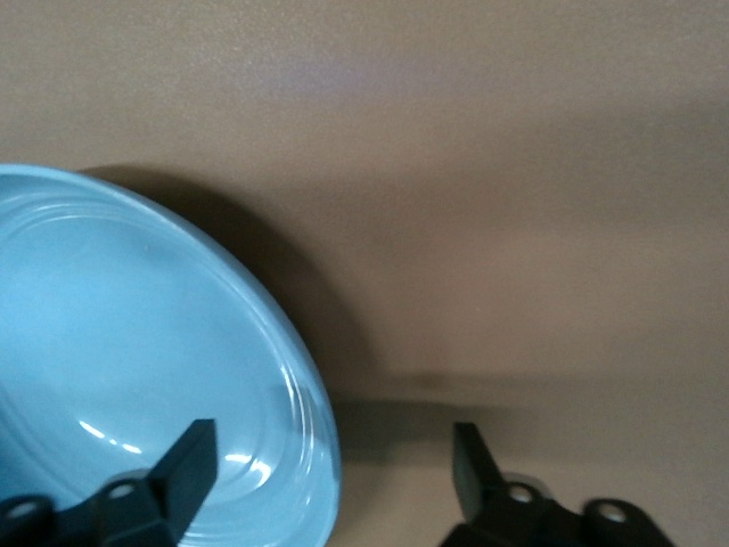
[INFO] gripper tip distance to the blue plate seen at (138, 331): 91 millimeters.
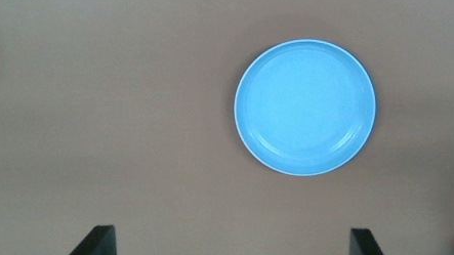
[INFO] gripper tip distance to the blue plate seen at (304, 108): 424 millimeters.
